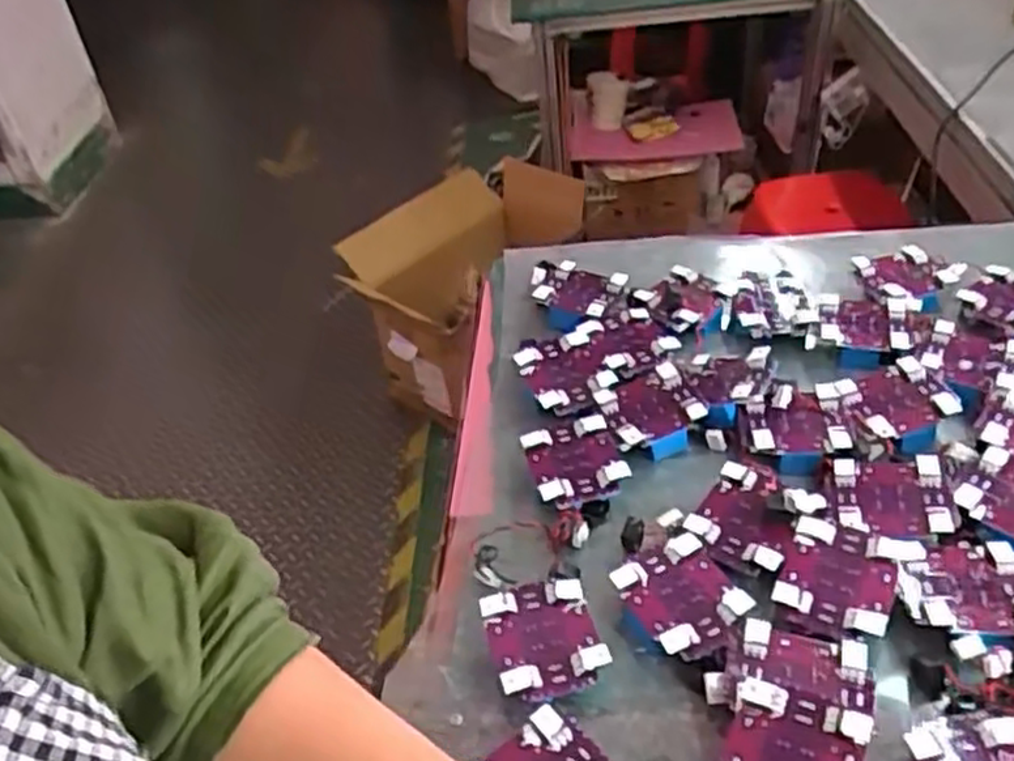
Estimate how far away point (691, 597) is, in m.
0.69
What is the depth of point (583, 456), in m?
0.80
